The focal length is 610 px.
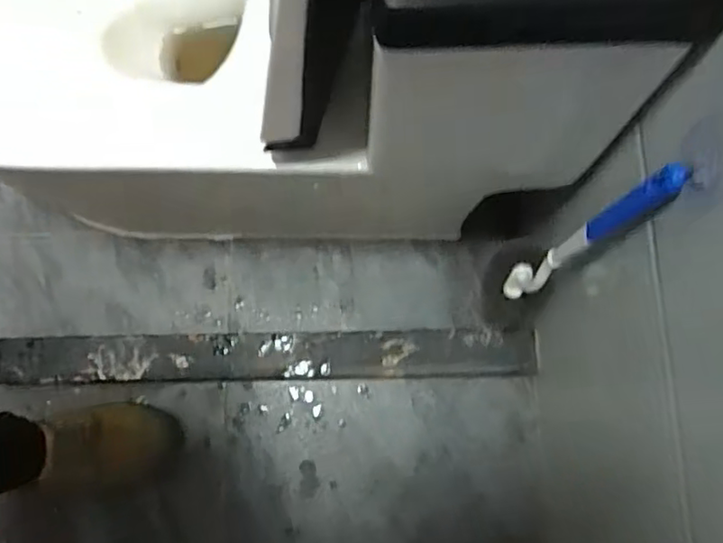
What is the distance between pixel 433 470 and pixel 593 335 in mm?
267

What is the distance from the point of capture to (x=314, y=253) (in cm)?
85.1

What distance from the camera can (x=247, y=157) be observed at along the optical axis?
1.799 ft

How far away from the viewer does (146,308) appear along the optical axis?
0.836m

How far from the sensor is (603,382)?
0.774 m

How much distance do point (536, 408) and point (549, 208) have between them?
259 millimetres

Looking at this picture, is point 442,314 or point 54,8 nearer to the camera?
point 54,8

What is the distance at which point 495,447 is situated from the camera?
0.793 m

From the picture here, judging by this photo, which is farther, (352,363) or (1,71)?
(352,363)

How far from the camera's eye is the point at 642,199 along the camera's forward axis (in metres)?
0.419

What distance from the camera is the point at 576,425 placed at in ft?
2.571

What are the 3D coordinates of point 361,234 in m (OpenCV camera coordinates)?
(0.001, -0.052, 0.854)

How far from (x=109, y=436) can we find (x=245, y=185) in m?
0.376

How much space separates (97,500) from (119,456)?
6.2 cm

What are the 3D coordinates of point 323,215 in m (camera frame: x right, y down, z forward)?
(-0.052, -0.077, 0.838)

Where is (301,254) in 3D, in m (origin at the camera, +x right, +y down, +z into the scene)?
(-0.083, -0.023, 0.852)

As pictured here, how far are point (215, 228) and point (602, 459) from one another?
59.4 cm

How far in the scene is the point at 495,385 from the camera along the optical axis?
2.614 feet

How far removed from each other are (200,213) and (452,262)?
34.6 cm

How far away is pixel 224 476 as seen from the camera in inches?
31.80

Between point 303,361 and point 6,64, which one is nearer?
point 6,64
